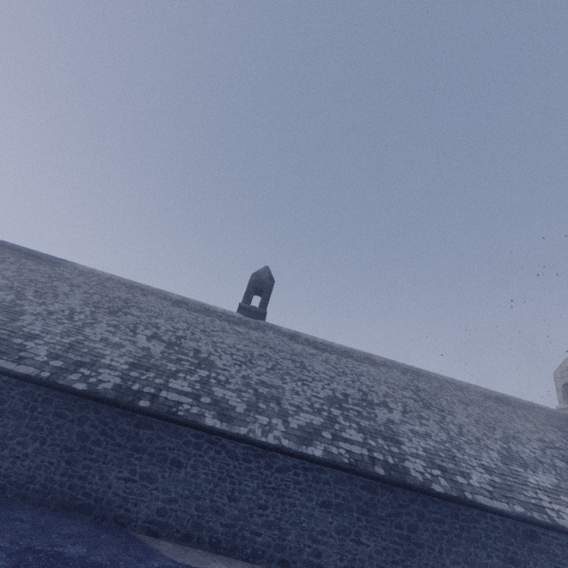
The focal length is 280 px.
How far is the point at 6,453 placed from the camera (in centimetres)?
790

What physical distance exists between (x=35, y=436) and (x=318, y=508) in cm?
857

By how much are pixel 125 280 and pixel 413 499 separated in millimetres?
17462

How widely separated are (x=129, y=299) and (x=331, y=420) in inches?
467

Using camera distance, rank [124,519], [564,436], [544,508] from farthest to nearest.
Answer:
[564,436] > [544,508] > [124,519]

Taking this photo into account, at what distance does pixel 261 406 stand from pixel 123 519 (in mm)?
4863

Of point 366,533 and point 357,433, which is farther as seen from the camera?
point 357,433

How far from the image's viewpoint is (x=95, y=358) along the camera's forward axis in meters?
10.1

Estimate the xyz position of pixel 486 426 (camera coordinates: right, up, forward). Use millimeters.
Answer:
(9997, -7022, 14000)

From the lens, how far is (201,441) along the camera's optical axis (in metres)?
8.84

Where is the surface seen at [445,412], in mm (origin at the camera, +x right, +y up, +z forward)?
(8082, -6399, 14172)

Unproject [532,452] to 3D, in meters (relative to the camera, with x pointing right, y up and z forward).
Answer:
(11.50, -7.77, 13.12)

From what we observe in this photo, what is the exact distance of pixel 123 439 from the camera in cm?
851

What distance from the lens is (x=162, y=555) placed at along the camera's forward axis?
693 centimetres

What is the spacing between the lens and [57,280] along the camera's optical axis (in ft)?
48.1

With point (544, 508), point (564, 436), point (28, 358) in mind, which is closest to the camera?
point (28, 358)

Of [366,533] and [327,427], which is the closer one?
[366,533]

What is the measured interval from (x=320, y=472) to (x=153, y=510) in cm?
497

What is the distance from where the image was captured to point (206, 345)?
1334 cm

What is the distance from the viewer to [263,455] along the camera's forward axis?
898 cm

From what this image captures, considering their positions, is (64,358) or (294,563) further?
(64,358)

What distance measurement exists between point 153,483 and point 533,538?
12.3 m

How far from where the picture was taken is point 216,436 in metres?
9.00
